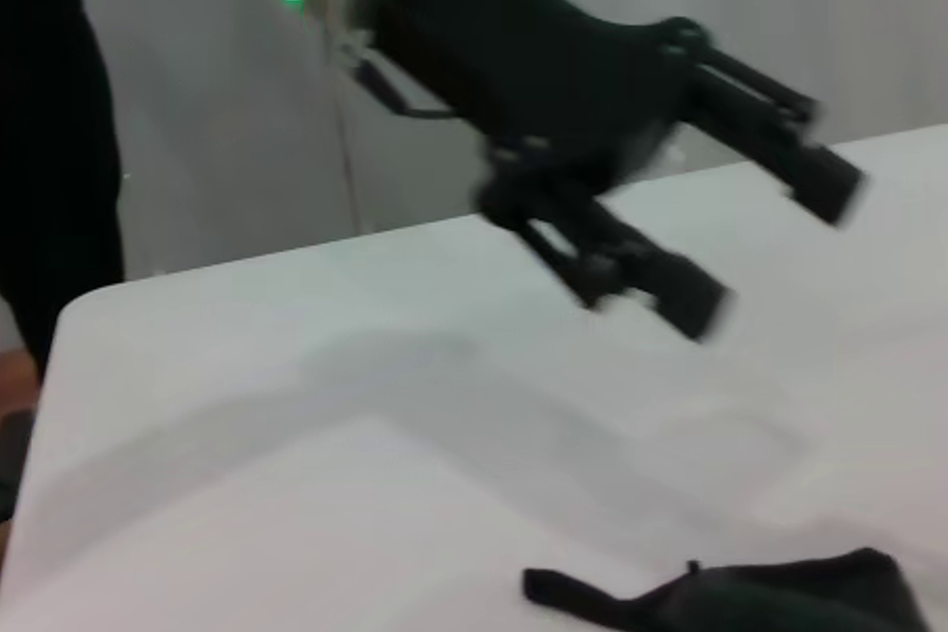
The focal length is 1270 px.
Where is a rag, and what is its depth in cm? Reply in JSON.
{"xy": [749, 601], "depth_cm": 39.3}
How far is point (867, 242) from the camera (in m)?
0.672
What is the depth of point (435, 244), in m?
0.731
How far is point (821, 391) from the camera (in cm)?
54.9
